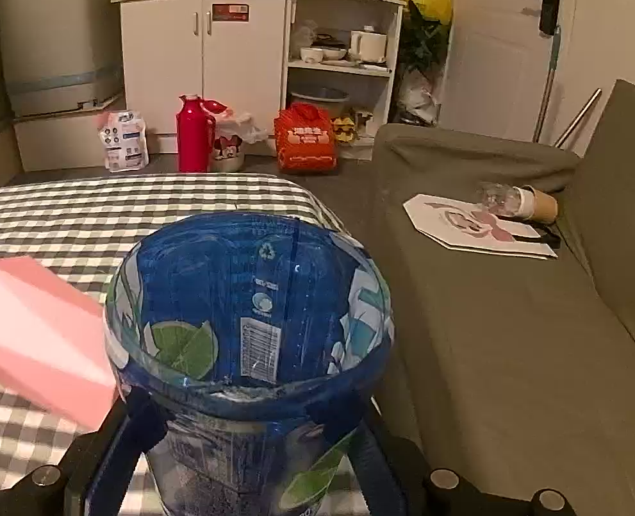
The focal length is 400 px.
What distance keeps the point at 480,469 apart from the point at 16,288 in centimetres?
46.9

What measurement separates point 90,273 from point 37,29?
1.654 metres

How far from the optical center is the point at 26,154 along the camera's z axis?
145.2 centimetres

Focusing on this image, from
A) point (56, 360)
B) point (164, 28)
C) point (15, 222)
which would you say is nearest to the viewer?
point (56, 360)

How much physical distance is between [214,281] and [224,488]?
61mm

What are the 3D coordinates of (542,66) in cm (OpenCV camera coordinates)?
(79.1, -65.5, 107.2)

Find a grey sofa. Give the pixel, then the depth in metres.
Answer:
(567, 347), 0.552 metres

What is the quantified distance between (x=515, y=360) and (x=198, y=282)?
0.538 m

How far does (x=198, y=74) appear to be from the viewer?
1509 mm

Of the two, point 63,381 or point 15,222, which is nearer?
point 63,381

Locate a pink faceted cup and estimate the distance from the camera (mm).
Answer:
(35,344), 127 mm

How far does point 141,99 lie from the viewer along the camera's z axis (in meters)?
1.525

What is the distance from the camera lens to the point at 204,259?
4.42 inches

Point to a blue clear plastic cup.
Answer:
(247, 379)

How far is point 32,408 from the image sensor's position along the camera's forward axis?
0.496ft

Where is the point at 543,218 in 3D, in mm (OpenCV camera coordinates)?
(562, -108, 861)

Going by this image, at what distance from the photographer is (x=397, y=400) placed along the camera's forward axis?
68.3 centimetres

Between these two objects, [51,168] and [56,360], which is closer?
[56,360]

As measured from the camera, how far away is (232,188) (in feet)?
1.177

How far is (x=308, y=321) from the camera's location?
0.123 metres
